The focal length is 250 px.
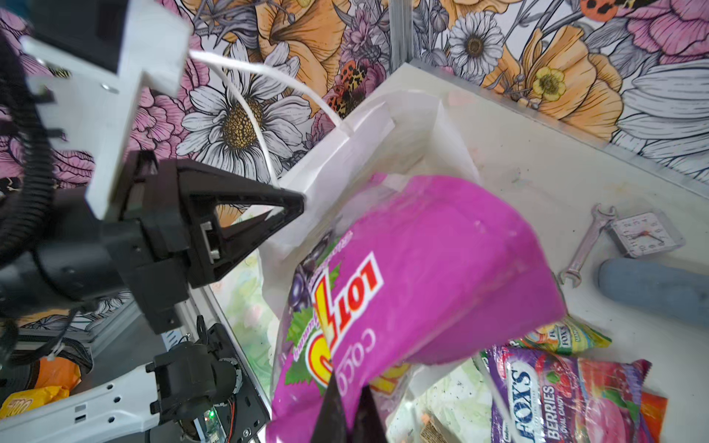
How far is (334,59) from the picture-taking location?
22.29 inches

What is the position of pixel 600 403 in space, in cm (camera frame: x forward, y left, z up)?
(28.0, -28.6, -17.8)

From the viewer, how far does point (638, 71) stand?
0.374 m

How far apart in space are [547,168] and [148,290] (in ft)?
1.924

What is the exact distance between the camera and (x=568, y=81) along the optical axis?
44.9 centimetres

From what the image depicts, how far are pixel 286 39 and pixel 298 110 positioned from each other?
0.132m

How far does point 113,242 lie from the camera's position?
0.335ft

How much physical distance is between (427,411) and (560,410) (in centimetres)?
15.9

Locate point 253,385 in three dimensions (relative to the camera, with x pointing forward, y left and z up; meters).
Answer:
(0.429, 0.161, -0.243)

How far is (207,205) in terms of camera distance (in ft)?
0.472

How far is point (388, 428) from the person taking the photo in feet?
1.197

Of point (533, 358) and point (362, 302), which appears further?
point (533, 358)

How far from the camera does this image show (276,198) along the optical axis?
0.174 m

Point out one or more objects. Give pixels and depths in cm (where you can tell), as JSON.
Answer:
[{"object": "metal wrench", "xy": [586, 244], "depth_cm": 39.0}, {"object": "small clear clock", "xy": [646, 237]}, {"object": "blue-grey oval case", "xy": [651, 287]}, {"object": "white paper bag", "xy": [383, 126], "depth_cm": 19.6}]

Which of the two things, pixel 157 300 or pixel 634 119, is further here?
pixel 634 119

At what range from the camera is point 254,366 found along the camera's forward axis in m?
0.446

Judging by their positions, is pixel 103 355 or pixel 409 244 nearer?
pixel 409 244

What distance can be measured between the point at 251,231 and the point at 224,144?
42.3cm
